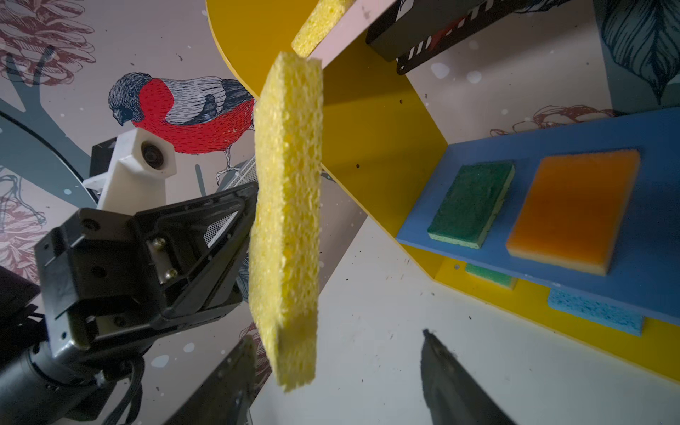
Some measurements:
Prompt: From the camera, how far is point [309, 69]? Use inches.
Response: approx. 3.1 in

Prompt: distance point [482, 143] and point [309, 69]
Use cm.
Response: approx. 39.7 cm

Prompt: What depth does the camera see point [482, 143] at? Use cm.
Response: approx. 38.8 cm

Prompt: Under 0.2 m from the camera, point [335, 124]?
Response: no

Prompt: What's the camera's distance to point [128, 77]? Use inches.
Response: approx. 20.3 in

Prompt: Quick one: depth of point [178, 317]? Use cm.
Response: approx. 13.3 cm

